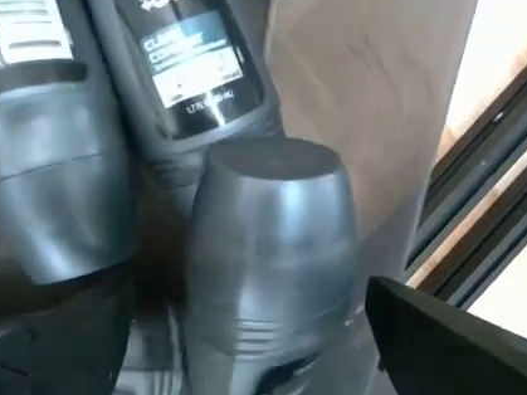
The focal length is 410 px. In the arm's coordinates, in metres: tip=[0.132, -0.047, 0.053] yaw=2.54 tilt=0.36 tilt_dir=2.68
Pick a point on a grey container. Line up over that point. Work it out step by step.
Grey container: pixel (269, 245)
Where the gripper would land: (251, 291)
Gap right in the picture: about -0.005 m, ignoring height (the point only appears right of the landing spot because of the viewpoint)
Gap up in the picture: about 0.020 m
Picture right, in the arm's axes = (cos(yaw), sin(yaw)) = (cos(2.54), sin(2.54)) = (-0.824, 0.566)
Picture up, in the arm's axes = (-sin(yaw), cos(yaw)) = (-0.566, -0.824)
Move = gap right * picture right + gap up * picture up = -0.005 * (-0.824, 0.566) + 0.020 * (-0.566, -0.824) = (-0.007, -0.019) m
New position = tip + move = (0.132, -0.047) + (-0.007, -0.019) = (0.125, -0.066) m
Length of the move = sqrt((-0.007)^2 + (-0.019)^2) = 0.02025 m
Lined up to begin with (within 0.02 m)? 0.02025 >= 0.02, so no
